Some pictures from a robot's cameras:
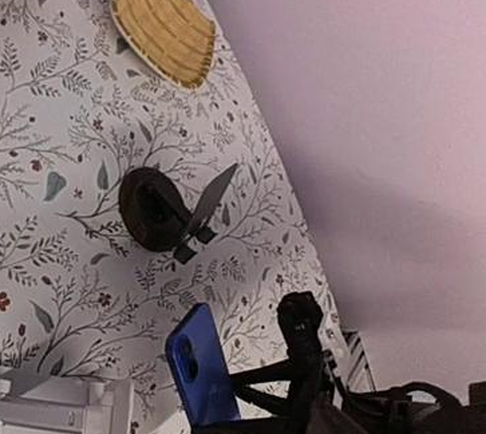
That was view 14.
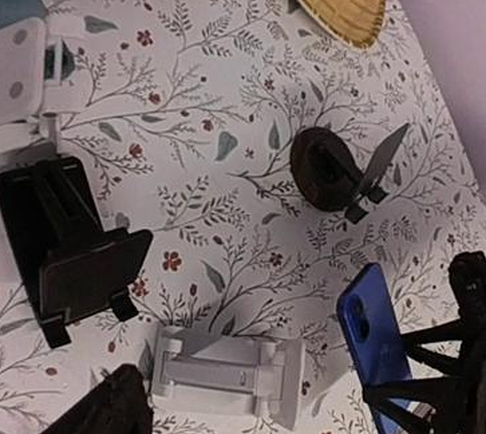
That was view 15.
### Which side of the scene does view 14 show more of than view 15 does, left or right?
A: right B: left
A

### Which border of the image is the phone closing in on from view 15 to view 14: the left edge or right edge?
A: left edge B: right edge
A

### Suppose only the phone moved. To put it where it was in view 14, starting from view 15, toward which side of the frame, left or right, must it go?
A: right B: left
B

